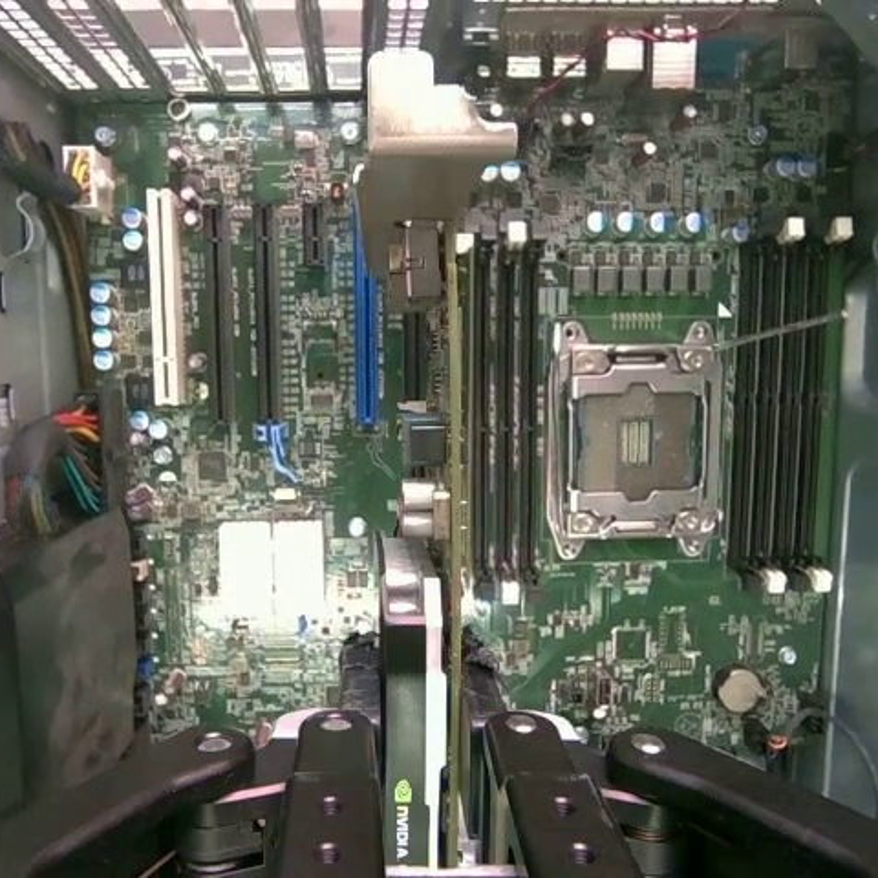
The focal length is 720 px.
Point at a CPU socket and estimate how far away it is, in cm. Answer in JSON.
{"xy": [631, 410], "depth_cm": 30.9}
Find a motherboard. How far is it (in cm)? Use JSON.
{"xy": [661, 229], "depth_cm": 29.5}
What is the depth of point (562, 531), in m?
0.314
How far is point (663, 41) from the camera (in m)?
0.267
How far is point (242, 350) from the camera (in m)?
0.304
